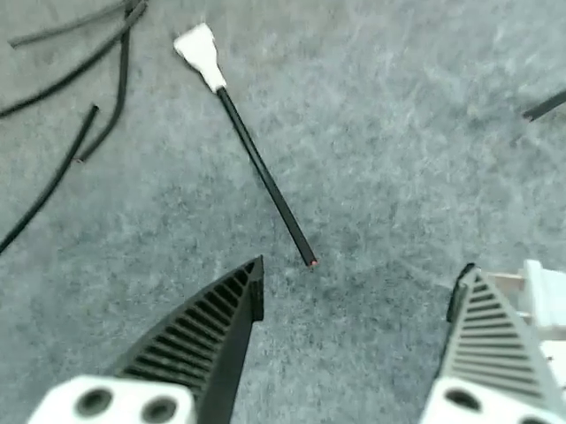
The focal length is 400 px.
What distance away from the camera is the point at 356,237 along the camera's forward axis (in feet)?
0.67

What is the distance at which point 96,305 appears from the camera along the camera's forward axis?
0.23 meters

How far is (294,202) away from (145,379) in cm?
14.2

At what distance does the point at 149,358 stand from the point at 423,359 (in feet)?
0.48

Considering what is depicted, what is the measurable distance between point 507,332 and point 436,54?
16.8 cm

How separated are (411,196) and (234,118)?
4.15 inches

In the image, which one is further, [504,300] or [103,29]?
[103,29]

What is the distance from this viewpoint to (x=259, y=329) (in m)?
0.21

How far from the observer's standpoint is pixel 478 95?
0.20 metres

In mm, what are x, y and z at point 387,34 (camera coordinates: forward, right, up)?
(220, 58, 98)

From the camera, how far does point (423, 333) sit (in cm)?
19.2

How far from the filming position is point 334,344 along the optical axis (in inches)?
7.83

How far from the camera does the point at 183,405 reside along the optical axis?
0.233 ft

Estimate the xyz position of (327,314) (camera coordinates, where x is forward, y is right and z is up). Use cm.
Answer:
(20.1, 2.3, -5.2)

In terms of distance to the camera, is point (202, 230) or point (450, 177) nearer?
point (450, 177)

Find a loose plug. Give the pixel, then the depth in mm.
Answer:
(201, 50), 236 mm

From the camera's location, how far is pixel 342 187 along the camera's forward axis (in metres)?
0.21

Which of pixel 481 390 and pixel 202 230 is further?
pixel 202 230
